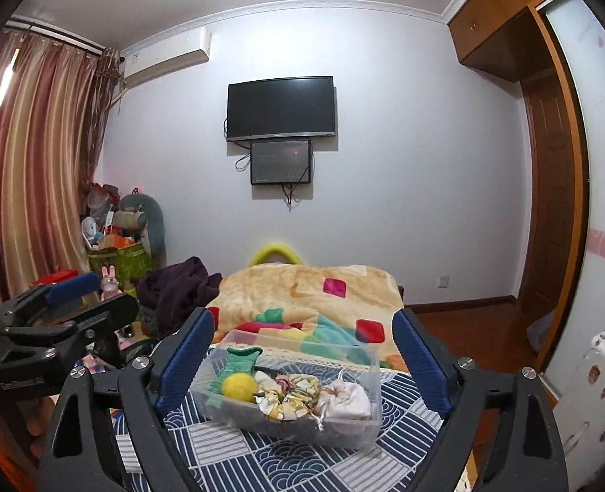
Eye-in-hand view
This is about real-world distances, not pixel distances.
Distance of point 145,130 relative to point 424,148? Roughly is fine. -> Just about 2.2 m.
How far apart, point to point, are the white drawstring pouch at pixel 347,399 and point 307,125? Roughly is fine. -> My estimate is 1.5 m.
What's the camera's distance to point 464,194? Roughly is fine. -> It's roughly 1.5 m from the lens.
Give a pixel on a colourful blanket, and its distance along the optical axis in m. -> 309,290, 0.9 m
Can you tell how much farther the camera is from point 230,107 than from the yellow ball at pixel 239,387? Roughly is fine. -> Point 230,107 is 1.2 m farther back.
